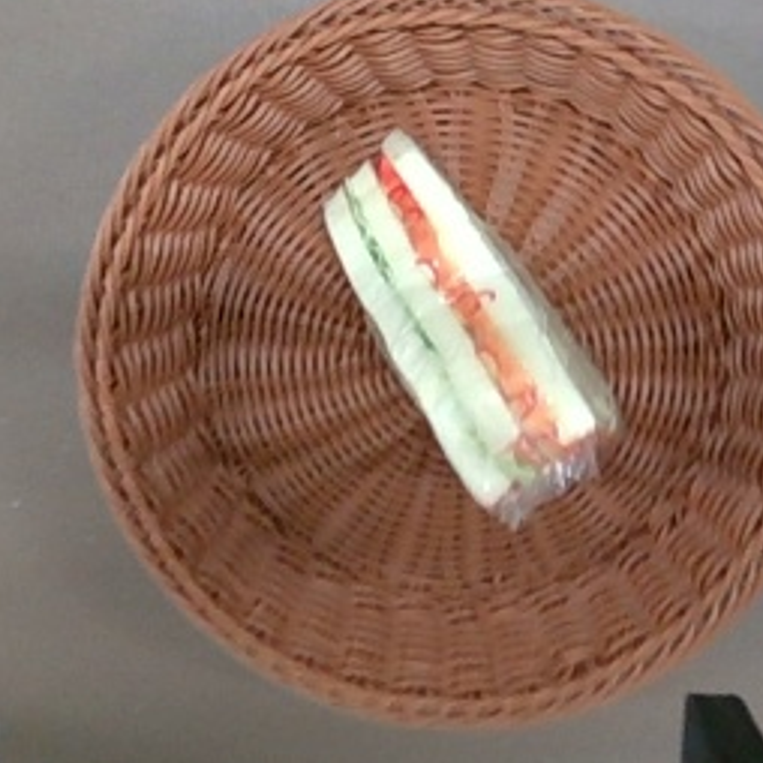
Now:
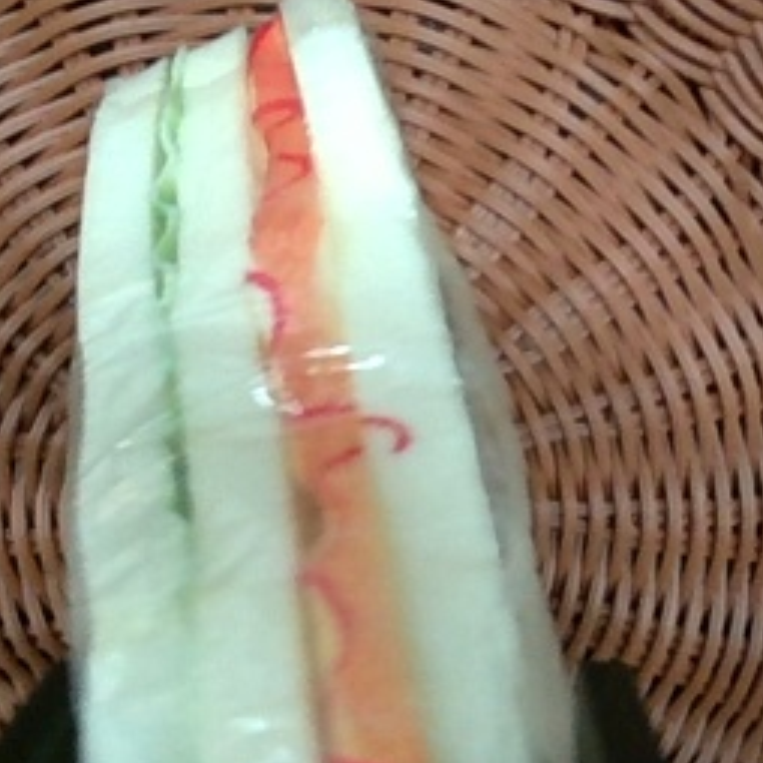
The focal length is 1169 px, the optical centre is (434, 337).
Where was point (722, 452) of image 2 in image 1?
[641, 255]
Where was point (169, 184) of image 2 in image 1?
[371, 238]
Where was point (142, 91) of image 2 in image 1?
[339, 203]
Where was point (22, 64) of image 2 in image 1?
[278, 207]
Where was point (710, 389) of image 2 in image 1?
[625, 229]
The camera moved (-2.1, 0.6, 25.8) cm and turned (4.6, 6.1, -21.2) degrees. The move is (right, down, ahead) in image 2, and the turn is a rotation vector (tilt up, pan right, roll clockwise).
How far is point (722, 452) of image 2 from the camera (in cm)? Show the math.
In image 1: (641, 255)
Lens distortion: small
Corrected for the turn = (641, 255) rotated by (-4.6, -6.1, 21.2) degrees = (516, 404)
Disparity in x = 516 − 722 = -206 px
Pixels from centre = 516 − 434 = 82 px
Depth = (focal length × move right − pixels from centre × move ahead) / disparity = (1169 × (-2.1) − 82 × 25.8) / (-206) = (-2454.9 − 2115.6) / (-206) = -4570.5 / (-206) = 22.2 cm
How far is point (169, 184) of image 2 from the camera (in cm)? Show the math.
In image 1: (371, 238)
Lens distortion: small
Corrected for the turn = (371, 238) rotated by (-4.6, -6.1, 21.2) degrees = (272, 291)
Disparity in y = 291 − 184 = 107 px
Pixels from centre = 291 − 337 = -46 px
Depth = (focal length × move down − pixels from centre × move ahead) / disparity = (1169 × 0.6 − (-46) × 25.8) / 107 = (701.4 − (-1186.8)) / 107 = 1888.2 / 107 = 17.6 cm
